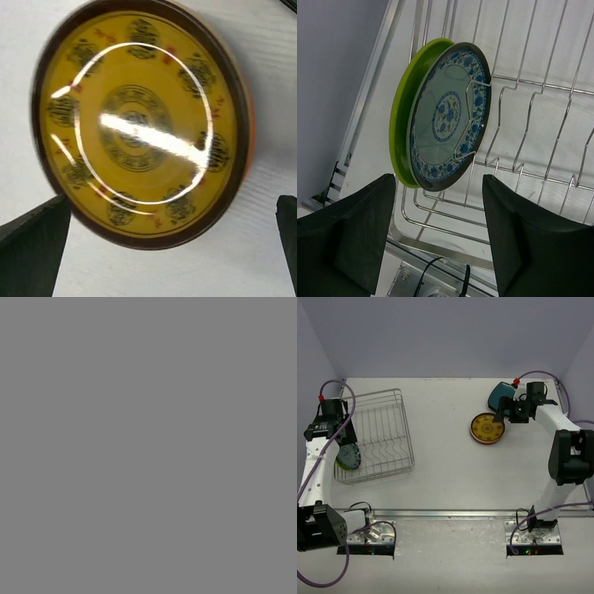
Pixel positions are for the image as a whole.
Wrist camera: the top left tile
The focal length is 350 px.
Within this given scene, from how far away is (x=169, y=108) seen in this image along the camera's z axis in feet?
0.660

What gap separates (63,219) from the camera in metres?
0.144

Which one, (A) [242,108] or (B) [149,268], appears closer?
(A) [242,108]

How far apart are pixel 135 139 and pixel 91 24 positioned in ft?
0.238

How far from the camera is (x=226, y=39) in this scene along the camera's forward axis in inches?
8.21

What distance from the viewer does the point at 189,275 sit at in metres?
0.253

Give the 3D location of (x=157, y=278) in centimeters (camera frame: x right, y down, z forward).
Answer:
(0.7, 10.1, 26.6)

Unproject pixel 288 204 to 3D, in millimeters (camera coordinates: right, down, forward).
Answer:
(54, 22, 130)

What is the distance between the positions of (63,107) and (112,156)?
0.048 meters

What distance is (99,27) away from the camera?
205 millimetres

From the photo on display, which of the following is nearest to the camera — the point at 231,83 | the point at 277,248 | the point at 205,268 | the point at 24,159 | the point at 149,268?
the point at 231,83

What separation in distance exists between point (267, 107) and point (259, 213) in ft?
0.228

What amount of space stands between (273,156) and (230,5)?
3.76 inches

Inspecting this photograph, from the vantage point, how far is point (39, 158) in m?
0.248

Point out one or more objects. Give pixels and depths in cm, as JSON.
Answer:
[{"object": "yellow plate", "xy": [141, 122], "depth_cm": 21.3}]

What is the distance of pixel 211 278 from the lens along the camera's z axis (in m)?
0.245

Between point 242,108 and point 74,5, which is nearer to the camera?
point 242,108

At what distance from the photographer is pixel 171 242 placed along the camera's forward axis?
0.683 ft
